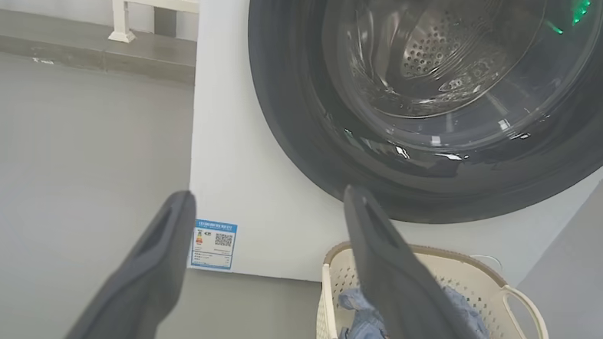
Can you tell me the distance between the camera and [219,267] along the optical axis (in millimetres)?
625

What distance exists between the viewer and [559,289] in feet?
2.672

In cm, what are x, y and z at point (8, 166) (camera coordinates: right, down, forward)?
(-62.3, -0.5, 75.9)

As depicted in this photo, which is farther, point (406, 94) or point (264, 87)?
point (406, 94)

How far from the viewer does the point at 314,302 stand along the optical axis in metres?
0.648

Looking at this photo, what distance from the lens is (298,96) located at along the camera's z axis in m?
0.430

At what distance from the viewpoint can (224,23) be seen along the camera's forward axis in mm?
402

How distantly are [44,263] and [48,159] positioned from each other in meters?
0.309

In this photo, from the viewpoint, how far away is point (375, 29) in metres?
0.454

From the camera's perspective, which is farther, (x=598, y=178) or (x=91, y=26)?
(x=91, y=26)

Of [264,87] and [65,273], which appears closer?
[264,87]

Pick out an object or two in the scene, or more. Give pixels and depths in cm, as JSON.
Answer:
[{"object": "door", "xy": [479, 32], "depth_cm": 47.1}]

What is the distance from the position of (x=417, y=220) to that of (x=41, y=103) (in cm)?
101.3

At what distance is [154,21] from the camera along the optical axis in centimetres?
130.9

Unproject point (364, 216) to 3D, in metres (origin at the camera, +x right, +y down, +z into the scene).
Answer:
(0.015, 0.011, 0.092)

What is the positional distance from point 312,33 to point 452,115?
0.243 m

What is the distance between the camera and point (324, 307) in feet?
1.575

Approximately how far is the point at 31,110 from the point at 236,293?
767 millimetres
